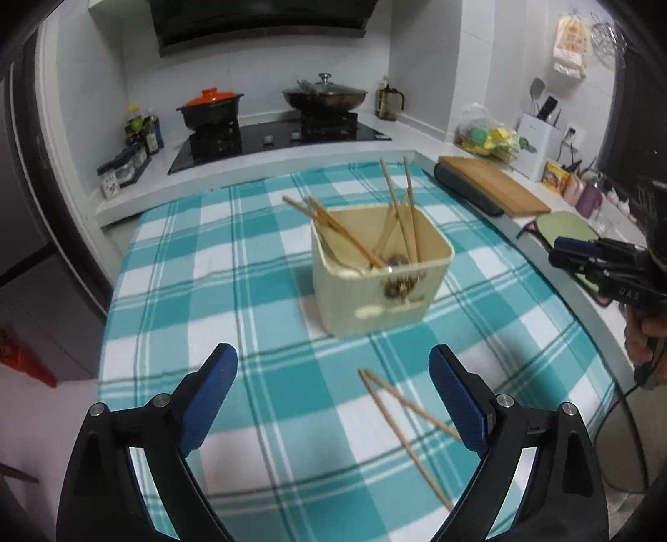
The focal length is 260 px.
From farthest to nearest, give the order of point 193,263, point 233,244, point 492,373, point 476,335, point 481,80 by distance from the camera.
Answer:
point 481,80 > point 233,244 > point 193,263 > point 476,335 > point 492,373

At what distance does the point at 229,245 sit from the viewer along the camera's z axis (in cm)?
47.0

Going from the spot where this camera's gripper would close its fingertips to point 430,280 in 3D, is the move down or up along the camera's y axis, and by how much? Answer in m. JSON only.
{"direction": "up", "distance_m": 0.030}

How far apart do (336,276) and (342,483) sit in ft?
0.747

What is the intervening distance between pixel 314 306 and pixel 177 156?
75.8 cm

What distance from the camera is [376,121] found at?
1021mm

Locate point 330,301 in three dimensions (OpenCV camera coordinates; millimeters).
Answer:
(-1, 29, 294)

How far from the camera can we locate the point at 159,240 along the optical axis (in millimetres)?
485

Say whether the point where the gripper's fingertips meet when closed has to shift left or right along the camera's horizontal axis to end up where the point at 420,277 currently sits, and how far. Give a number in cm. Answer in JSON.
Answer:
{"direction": "right", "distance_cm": 10.1}

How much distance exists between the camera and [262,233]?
0.497 meters

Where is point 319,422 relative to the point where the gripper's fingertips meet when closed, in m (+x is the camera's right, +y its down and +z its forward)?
(-0.013, 0.133, 0.132)

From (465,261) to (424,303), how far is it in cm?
19.9

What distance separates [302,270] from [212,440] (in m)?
0.296

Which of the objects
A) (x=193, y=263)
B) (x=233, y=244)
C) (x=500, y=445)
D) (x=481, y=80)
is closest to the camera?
(x=500, y=445)

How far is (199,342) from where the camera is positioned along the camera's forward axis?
0.325 m

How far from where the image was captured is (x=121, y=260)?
0.624 metres

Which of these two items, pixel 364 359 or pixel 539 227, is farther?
pixel 539 227

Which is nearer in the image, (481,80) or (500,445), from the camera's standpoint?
(500,445)

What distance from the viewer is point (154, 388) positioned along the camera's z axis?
10.52 inches

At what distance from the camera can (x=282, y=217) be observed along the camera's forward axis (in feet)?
1.757

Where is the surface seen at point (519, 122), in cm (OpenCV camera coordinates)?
(71.0, -58.1, 64.6)

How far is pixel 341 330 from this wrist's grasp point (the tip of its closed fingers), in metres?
0.201

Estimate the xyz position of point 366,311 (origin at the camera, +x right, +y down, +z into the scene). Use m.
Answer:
(0.042, 0.043, 0.308)

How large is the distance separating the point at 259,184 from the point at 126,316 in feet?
1.525

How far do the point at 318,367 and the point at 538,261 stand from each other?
0.504 metres

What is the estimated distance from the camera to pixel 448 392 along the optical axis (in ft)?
0.288

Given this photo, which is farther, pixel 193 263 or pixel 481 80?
pixel 481 80
